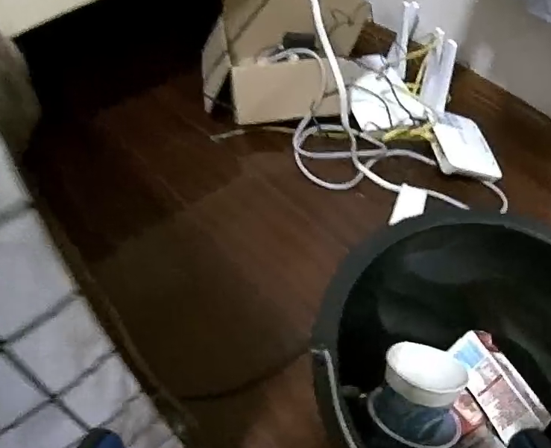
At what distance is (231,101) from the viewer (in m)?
0.822

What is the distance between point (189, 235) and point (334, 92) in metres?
0.342

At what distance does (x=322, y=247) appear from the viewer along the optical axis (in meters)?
0.605

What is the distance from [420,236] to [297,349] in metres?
0.250

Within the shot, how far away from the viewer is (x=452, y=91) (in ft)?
2.716

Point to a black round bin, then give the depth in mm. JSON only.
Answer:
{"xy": [482, 231], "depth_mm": 313}

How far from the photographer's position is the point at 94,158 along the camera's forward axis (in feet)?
2.472

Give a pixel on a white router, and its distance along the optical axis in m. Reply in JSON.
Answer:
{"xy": [463, 147], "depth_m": 0.678}

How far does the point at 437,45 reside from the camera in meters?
0.696

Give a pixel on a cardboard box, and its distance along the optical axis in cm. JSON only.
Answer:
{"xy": [281, 89], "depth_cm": 73.2}

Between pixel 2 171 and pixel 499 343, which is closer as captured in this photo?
pixel 2 171

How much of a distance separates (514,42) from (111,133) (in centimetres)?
73.8

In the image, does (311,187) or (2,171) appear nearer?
(2,171)

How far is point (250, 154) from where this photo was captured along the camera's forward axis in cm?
73.9

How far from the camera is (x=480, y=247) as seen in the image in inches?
12.79

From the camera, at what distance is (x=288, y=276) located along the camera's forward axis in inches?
22.63

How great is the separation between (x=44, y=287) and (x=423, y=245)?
26.3cm

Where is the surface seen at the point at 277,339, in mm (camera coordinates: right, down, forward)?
(2, 133, 514)

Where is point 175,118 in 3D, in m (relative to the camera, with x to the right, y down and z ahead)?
(-0.185, -0.199, 0.818)

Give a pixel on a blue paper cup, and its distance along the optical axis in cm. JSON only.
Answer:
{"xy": [416, 422], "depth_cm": 31.3}

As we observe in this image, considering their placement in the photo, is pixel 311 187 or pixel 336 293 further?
pixel 311 187
